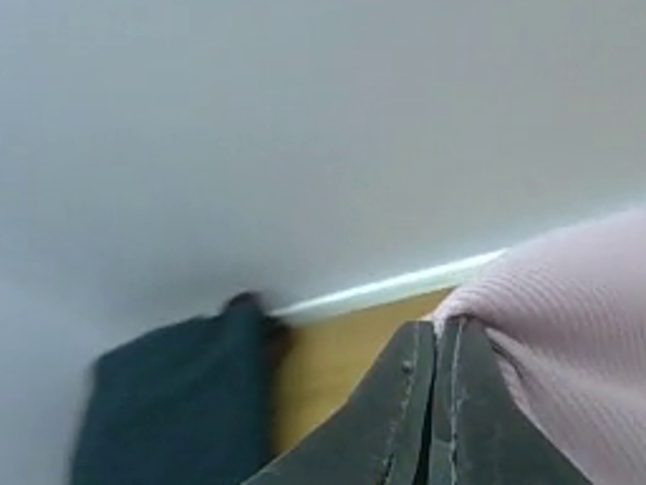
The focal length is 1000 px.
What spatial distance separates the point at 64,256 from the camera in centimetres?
90.1

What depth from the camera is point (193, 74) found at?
25.81 inches

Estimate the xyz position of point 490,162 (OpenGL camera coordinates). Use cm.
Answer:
(11.7, 5.5, -68.5)

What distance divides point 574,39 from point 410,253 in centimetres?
28.3

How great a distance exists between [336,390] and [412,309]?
9.4cm

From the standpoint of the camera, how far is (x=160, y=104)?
0.689 metres

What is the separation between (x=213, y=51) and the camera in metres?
0.632

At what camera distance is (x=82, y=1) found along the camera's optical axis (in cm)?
61.3

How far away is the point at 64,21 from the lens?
63.2 cm

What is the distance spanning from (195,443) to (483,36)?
0.439 meters

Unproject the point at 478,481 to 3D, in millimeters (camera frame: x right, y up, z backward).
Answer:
(14, -21, -86)

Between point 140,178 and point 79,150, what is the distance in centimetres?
4.7

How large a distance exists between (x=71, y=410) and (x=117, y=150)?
35.8 cm

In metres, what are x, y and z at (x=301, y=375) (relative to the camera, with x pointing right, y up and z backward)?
(-0.016, -0.116, -0.893)

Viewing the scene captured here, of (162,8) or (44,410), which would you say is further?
(44,410)

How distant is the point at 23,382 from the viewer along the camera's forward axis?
3.194 ft

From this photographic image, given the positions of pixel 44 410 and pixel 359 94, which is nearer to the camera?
pixel 359 94

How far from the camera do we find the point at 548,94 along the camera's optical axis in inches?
24.15

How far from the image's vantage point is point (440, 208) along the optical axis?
74.2 centimetres

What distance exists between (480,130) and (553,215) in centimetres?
11.3
